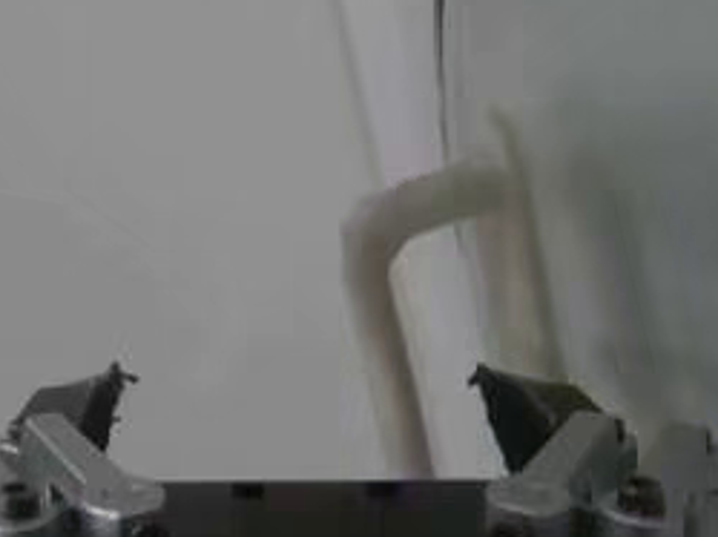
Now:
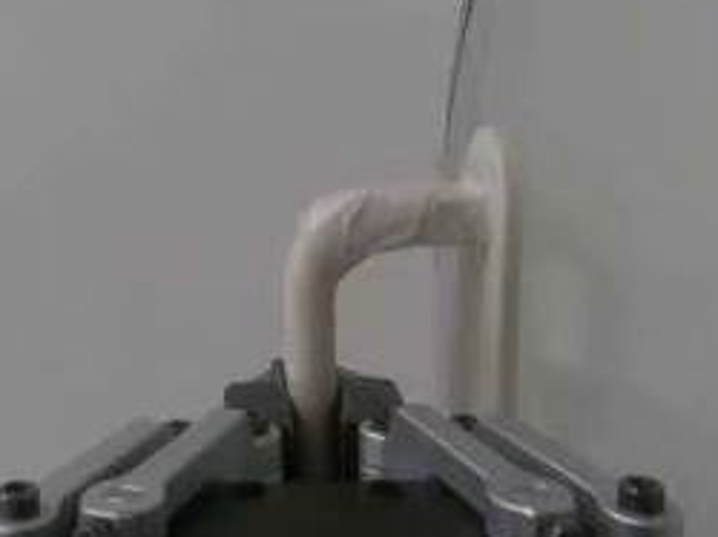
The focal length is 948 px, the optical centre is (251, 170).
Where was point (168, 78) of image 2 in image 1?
out of view
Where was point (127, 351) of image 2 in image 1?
out of view
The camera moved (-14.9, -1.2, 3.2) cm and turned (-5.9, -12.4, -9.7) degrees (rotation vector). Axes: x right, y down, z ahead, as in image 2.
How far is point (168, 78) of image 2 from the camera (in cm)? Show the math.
In image 1: out of view, so can't triangulate
Depth by eye ≈ 55.2 cm
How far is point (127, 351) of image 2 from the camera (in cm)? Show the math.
In image 1: out of view, so can't triangulate
Depth by eye ≈ 57.1 cm
